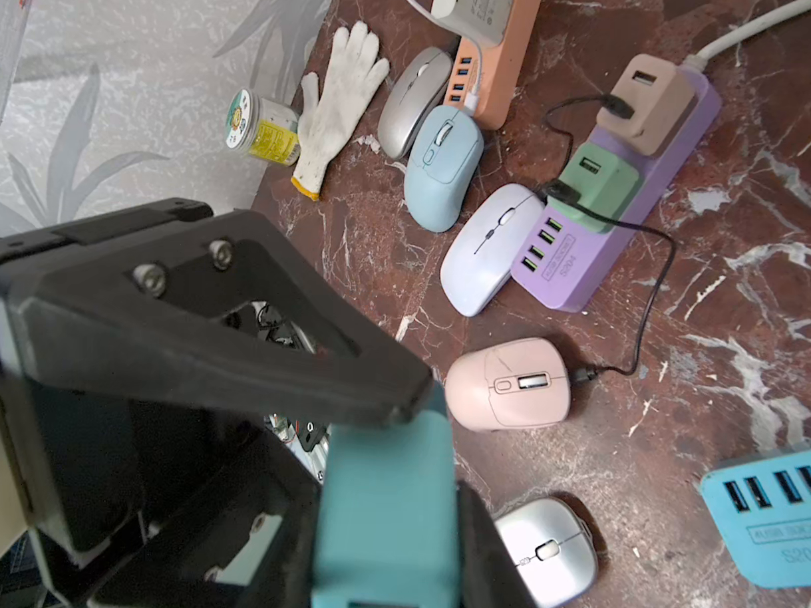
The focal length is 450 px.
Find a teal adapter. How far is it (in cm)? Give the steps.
Pixel: (383, 539)
Edge pixels: (315, 516), (458, 516)
Span in pixels = 458 − 315 = 143 px
Physical span ≈ 2.5 cm
Distance from the camera = focal length × physical span ÷ span in pixels = 450 × 2.5 ÷ 143 = 7.9 cm
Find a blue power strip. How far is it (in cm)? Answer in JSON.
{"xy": [781, 546], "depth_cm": 21.1}
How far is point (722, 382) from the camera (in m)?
0.26
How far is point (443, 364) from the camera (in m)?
0.41
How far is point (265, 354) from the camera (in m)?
0.09
